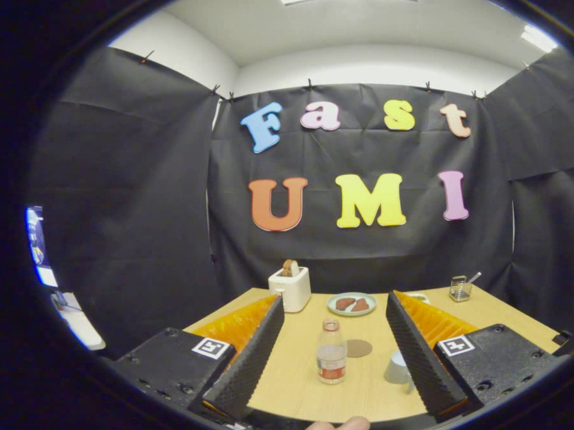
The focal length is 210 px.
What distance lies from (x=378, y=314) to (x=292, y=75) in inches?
72.46

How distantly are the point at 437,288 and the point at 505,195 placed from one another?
30.47 inches

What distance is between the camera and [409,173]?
0.94m

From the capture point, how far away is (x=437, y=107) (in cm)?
91.2

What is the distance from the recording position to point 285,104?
1187 millimetres

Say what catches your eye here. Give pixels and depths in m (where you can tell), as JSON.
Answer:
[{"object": "wooden table", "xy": [301, 388]}, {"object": "bottle", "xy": [332, 353], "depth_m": 0.289}, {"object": "cup", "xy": [399, 367], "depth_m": 0.250}, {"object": "coaster", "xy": [358, 348], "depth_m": 0.420}]

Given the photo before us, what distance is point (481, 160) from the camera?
2.600 feet

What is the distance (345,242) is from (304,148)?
2.021ft

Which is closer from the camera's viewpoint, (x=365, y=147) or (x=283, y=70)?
(x=365, y=147)

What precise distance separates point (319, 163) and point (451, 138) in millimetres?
820

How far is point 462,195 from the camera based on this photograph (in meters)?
0.82

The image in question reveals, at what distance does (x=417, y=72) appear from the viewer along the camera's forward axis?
3.307ft

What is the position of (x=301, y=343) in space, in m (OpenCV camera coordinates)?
(0.017, 0.414, 0.487)

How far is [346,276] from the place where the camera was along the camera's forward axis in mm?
949

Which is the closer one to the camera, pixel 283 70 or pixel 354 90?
pixel 354 90

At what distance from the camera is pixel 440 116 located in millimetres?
900

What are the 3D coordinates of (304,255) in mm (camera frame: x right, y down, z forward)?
(80, 227, 1013)

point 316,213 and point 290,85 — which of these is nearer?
point 316,213
